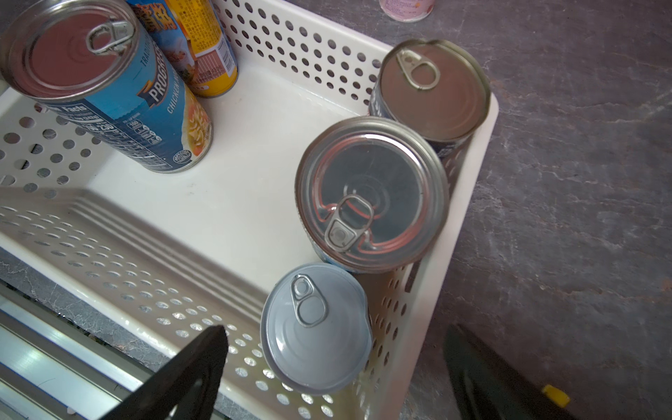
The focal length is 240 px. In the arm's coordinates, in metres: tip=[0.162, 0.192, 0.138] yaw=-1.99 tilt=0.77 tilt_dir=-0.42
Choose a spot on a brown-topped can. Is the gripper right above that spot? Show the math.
Brown-topped can: pixel (430, 92)
Where the gripper would land: (333, 318)
Gap right in the image: about 0.064 m
Gap up in the image: about 0.132 m
Image right, in the arm's axes = (cos(yaw), sin(yaw)) = (cos(-1.99), sin(-1.99)) = (-0.407, -0.913)
Image up, in the arm's axes = (-sin(yaw), cos(yaw)) = (0.913, -0.407)
Move = gap right * image right + gap up * image up = 0.064 * (-0.407, -0.913) + 0.132 * (0.913, -0.407) = (0.094, -0.112) m
Target = tip + move = (0.162, 0.192) + (0.094, -0.112) = (0.256, 0.080) m
Length of the move = sqrt(0.094^2 + (-0.112)^2) = 0.146 m
Lined up (within 0.02 m)? 0.146 >= 0.02, so no
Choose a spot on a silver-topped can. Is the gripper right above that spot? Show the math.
Silver-topped can: pixel (372, 182)
Where the gripper would land: (333, 318)
Gap right in the image: about 0.022 m
Gap up in the image: about 0.072 m
Image right, in the arm's axes = (cos(yaw), sin(yaw)) = (cos(-1.99), sin(-1.99)) = (-0.407, -0.913)
Image up, in the arm's axes = (-sin(yaw), cos(yaw)) = (0.913, -0.407)
Move = gap right * image right + gap up * image up = 0.022 * (-0.407, -0.913) + 0.072 * (0.913, -0.407) = (0.057, -0.049) m
Target = tip + move = (0.162, 0.192) + (0.057, -0.049) = (0.219, 0.143) m
Length of the move = sqrt(0.057^2 + (-0.049)^2) = 0.075 m
Lined up (within 0.02 m)? 0.075 >= 0.02, so no
